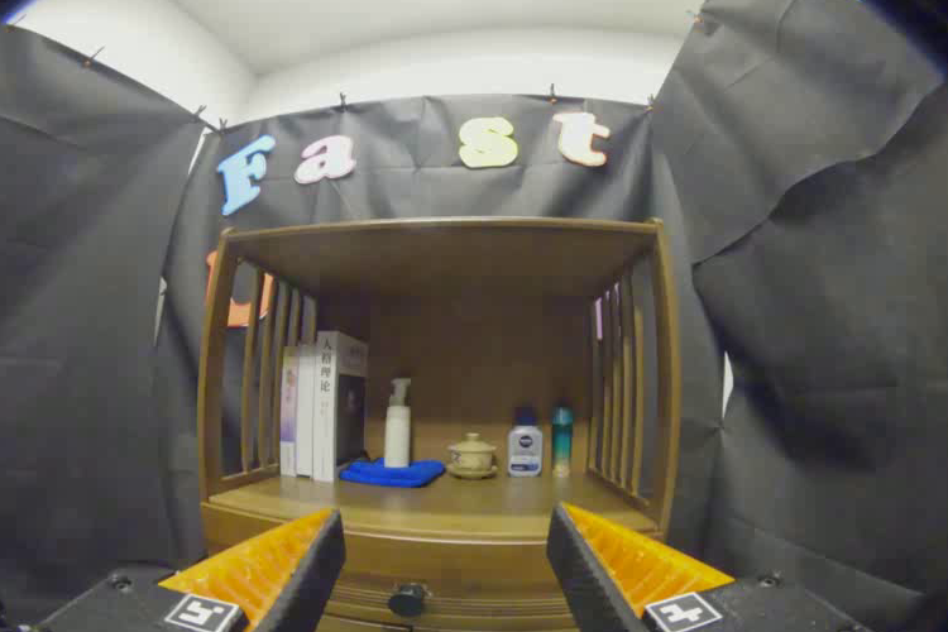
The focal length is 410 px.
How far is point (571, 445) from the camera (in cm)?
70.2
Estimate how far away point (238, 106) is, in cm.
177.8
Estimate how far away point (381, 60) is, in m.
1.731
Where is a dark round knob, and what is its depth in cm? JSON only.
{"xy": [410, 594], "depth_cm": 33.1}
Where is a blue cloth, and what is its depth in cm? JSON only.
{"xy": [365, 470], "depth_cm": 60.7}
